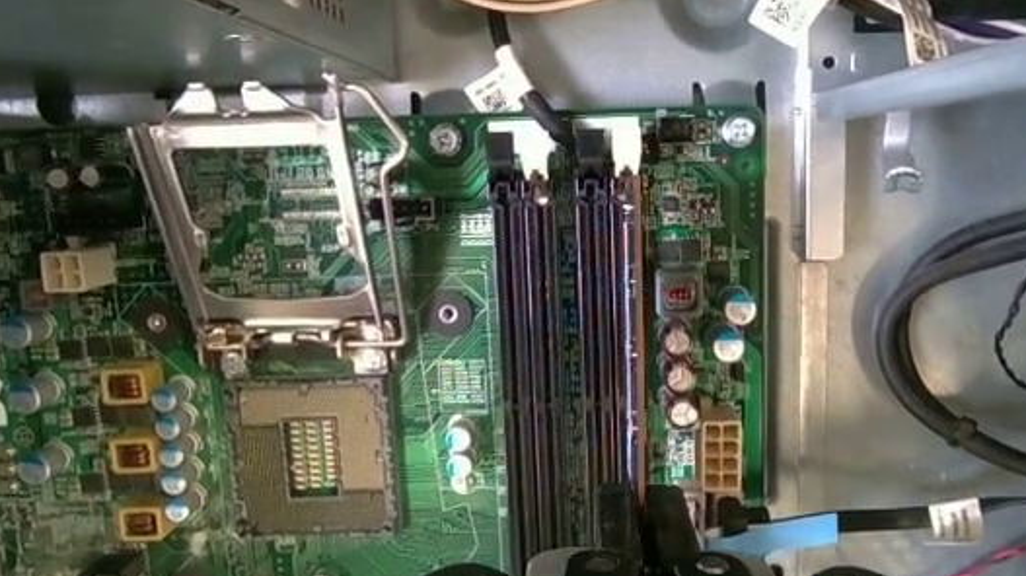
On the image's horizontal axis, does the processor socket fall left or right of the connector?
=> left
Compared with 2 centimeters, is the processor socket narrower?
=> no
